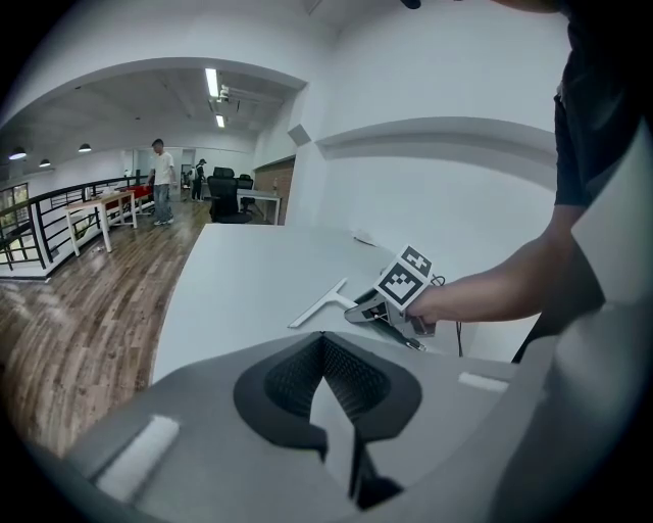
**Question:** which one is more distant the point at 343,304 or the point at 239,247
**Answer:** the point at 239,247

**Question:** Is the point at 362,148 nearer the camera than the point at 218,273 is? Reply YES or NO.
**Answer:** NO

**Question:** Does this frame include the squeegee? Reply YES or NO.
**Answer:** YES

